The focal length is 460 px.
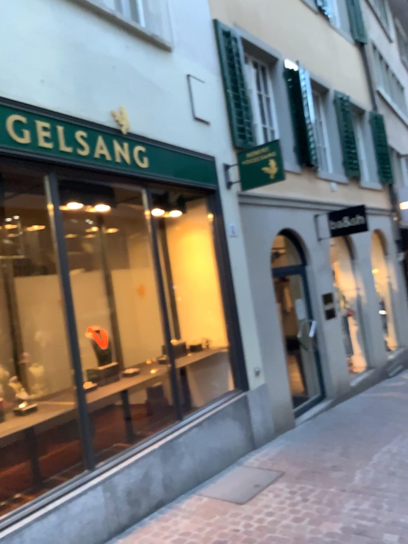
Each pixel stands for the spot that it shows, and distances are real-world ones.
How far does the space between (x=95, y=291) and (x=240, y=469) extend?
2.26m

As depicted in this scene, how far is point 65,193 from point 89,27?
1.47 meters

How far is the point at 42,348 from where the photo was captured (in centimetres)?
390

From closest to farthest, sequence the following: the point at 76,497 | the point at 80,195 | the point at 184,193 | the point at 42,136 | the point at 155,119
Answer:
the point at 76,497
the point at 42,136
the point at 80,195
the point at 155,119
the point at 184,193

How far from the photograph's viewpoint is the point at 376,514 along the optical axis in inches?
130

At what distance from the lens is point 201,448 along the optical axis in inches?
167

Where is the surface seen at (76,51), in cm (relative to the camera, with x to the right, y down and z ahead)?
(-101, -172, 365)

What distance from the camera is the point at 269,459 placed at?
15.7 ft

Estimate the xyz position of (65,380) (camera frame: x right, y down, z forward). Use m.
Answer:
(-1.22, 1.02, 4.07)

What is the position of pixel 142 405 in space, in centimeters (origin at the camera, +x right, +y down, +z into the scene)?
(-62, 142, 464)

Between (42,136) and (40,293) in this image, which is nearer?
(42,136)

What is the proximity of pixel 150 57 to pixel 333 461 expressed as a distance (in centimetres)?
440

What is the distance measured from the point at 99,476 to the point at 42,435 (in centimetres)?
132

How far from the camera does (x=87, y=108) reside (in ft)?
12.0

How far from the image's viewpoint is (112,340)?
13.5ft

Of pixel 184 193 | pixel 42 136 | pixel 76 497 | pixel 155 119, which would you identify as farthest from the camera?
pixel 184 193

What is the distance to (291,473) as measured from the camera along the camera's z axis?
14.1ft

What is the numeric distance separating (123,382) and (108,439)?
783 mm

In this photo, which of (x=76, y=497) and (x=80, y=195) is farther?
(x=80, y=195)

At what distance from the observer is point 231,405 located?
480 cm

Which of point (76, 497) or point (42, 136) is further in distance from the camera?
point (42, 136)

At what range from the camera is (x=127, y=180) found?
158 inches

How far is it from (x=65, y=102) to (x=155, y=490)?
3.13 metres
